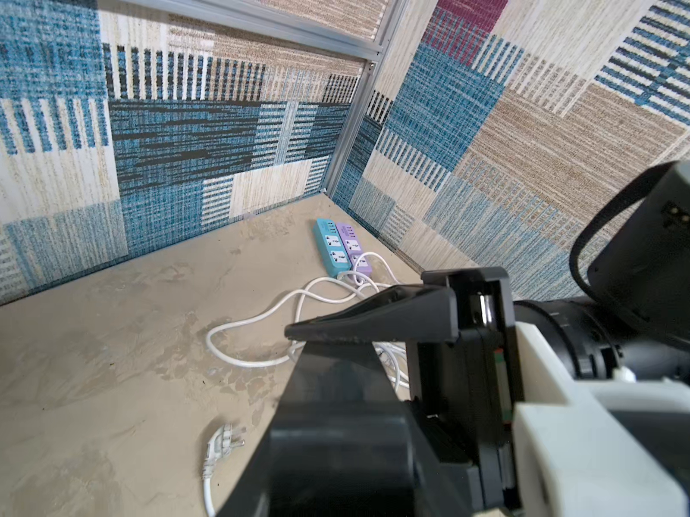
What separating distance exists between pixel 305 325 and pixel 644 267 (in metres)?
0.167

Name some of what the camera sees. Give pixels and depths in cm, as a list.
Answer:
- strip (332, 244): 67.9 cm

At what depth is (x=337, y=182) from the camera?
894 mm

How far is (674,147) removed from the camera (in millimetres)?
478

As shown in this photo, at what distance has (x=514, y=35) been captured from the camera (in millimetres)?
534

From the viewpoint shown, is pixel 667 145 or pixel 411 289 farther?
pixel 667 145

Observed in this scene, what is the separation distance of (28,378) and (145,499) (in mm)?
196

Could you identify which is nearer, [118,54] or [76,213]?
[118,54]

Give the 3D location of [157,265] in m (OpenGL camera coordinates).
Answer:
(-0.328, -0.010, -0.505)

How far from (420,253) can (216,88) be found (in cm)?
60.7

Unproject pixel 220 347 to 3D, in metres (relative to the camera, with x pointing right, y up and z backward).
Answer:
(-0.195, -0.130, -0.454)

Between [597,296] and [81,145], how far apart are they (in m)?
0.530

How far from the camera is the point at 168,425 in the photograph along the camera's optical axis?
14.50 inches

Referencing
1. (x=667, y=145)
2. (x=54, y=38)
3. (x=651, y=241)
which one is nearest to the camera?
(x=651, y=241)

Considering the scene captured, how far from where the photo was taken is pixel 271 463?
6.9 cm

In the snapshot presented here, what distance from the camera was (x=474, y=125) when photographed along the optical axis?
62.7 cm

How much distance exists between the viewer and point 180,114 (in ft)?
1.415

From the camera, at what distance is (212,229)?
0.634 metres
